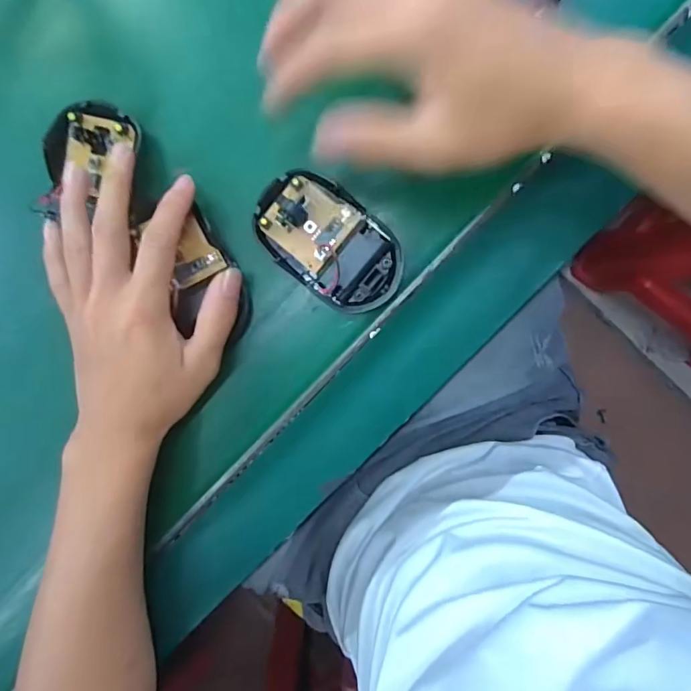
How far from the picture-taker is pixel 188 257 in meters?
0.295

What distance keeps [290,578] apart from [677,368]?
3.141ft

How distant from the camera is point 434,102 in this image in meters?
0.202

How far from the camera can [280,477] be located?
0.301 metres

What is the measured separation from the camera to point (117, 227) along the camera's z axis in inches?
10.48

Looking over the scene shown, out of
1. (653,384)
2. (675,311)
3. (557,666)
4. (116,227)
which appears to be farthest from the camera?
(653,384)

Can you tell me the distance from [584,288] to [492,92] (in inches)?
36.54

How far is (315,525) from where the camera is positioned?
48.5 cm

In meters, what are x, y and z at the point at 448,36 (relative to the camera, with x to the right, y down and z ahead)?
(0.041, -0.124, 0.188)

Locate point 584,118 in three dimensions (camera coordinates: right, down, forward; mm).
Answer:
(105, -99, 206)

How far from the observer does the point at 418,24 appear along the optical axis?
18.7 cm

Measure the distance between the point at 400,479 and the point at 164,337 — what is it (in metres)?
0.265

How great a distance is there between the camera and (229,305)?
0.909 feet

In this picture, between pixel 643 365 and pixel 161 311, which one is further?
pixel 643 365

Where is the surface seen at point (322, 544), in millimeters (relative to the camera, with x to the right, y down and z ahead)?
(-23, 200, 472)

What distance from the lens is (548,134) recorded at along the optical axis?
0.679ft

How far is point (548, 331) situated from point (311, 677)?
59.7 centimetres

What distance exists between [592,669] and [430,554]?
148 millimetres

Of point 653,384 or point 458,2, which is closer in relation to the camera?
point 458,2

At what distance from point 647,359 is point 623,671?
964 millimetres

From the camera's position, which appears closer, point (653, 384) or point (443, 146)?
point (443, 146)

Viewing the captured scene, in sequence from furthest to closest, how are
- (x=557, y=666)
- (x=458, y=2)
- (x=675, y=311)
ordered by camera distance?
1. (x=675, y=311)
2. (x=557, y=666)
3. (x=458, y=2)

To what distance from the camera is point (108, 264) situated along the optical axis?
0.261m
